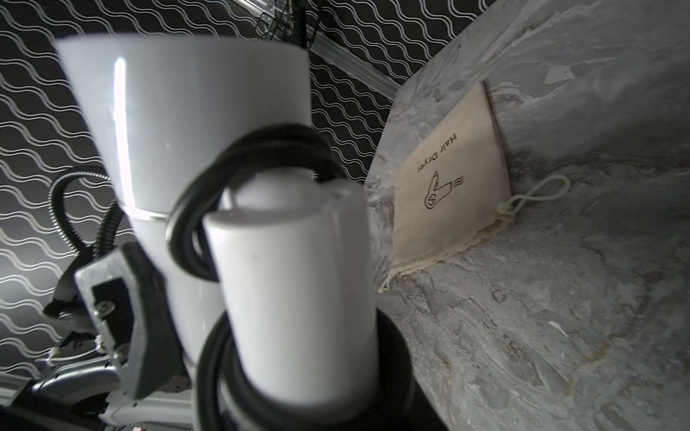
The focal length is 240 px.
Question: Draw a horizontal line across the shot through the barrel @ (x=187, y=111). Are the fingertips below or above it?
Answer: below

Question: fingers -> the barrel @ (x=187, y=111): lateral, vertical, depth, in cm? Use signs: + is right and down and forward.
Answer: [-3.5, -8.2, -0.2]

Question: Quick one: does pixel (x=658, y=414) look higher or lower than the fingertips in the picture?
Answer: lower

